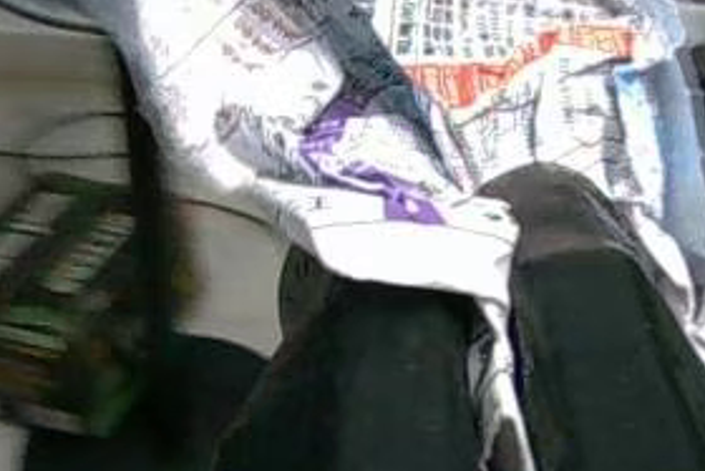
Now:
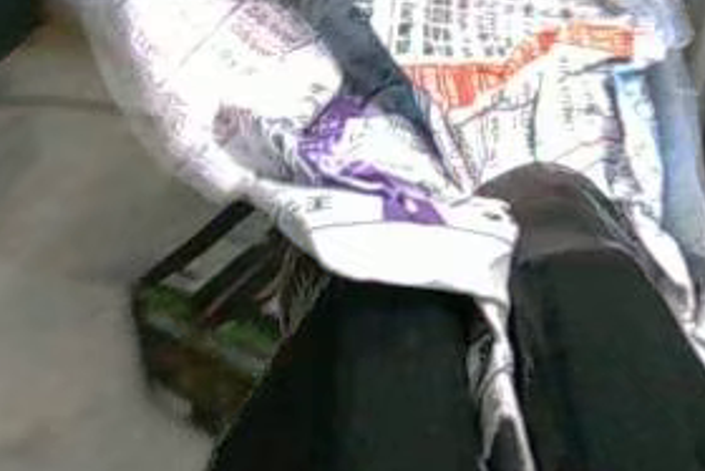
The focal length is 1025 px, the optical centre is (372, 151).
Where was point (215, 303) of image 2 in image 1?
[6, 296]
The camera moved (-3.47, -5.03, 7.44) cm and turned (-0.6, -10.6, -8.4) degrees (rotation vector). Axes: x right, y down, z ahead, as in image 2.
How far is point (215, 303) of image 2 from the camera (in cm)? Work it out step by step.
In image 1: (6, 296)
Lens distortion: small
Without the rotation = (6, 296) rotated by (0.6, 10.6, 8.4) degrees = (193, 240)
Shift in y = 240 - 303 = -63 px
Pixels from centre = 240 - 151 = 89 px
Depth = (focal length * move down - pixels from centre * move ahead) / shift = (1025 * (-5.03) - 89 * 7.44) / (-63) = (-5155.75 - 662.16) / (-63) = -5817.91 / (-63) = 92.3 cm
